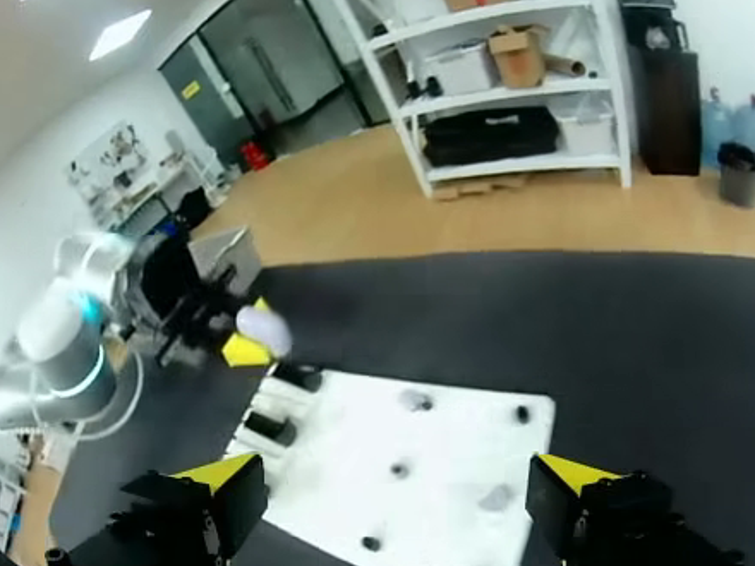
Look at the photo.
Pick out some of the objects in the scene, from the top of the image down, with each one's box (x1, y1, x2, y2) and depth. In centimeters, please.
cardboard box: [489, 26, 546, 89], 115.1 cm
white plastic bin: [424, 39, 496, 96], 133.2 cm
black cabinet: [628, 46, 702, 175], 108.7 cm
white metal shelf: [400, 79, 611, 118], 156.0 cm
white plastic bin: [551, 98, 616, 156], 139.7 cm
black bag: [424, 106, 559, 166], 174.0 cm
white metal shelf: [427, 151, 621, 184], 159.7 cm
black office chair: [127, 233, 245, 364], 29.5 cm

